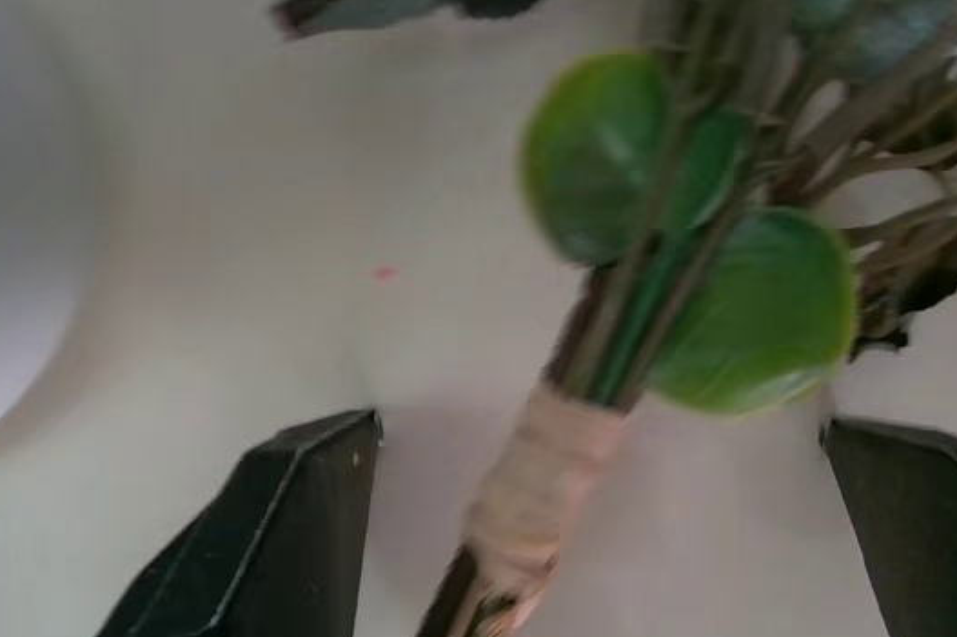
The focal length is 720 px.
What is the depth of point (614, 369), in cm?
8.4
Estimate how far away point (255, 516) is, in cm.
6.7
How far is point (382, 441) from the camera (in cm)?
10.3
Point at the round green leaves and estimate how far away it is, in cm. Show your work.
Position in the image: (750, 311)
Edge pixels: (713, 413), (827, 231)
Apparent size = √((827 - 713)² + (413 - 231)²) = 215 px
Real size ≈ 2.5 cm
Depth = focal length · real size / apparent size = 720 · 2.5 / 215 = 8.4 cm
